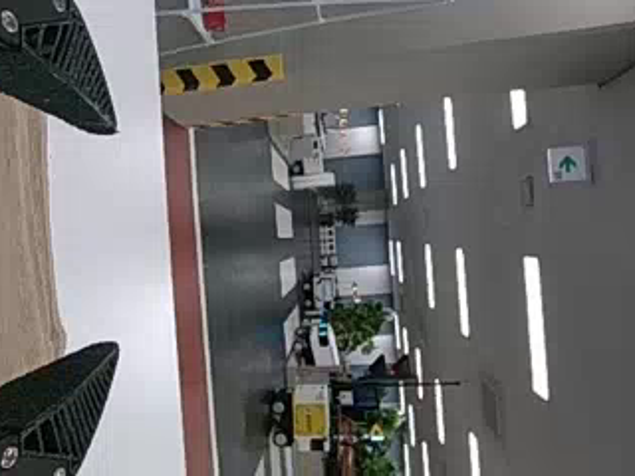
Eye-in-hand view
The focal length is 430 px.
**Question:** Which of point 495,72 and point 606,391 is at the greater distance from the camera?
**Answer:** point 606,391

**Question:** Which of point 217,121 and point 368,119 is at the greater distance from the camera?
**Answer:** point 368,119

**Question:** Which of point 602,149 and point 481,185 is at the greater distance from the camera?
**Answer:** point 481,185

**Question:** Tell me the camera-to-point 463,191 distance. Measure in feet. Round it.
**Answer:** about 20 ft

